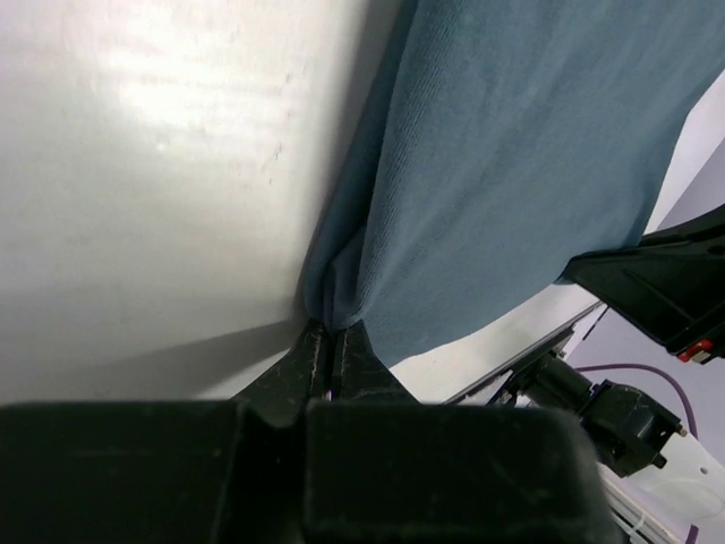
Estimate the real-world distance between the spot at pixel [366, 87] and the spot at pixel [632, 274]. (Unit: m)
About 0.241 meters.
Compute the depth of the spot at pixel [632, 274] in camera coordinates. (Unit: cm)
About 27.0 centimeters.
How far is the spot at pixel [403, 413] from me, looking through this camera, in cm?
About 3.4 centimeters.
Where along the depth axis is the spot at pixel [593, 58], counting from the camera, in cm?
About 15.4 centimeters.
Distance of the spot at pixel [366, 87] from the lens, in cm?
About 10.3 centimeters.
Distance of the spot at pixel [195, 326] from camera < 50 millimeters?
No.
